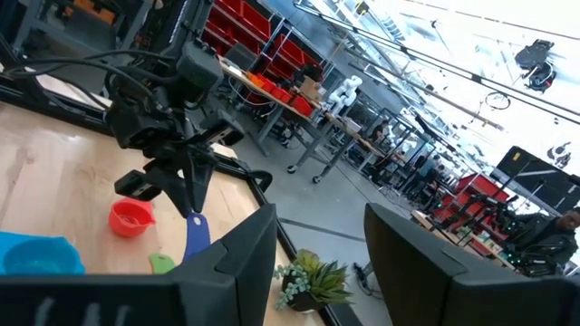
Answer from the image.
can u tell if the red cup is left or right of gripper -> Left
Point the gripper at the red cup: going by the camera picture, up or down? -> Down
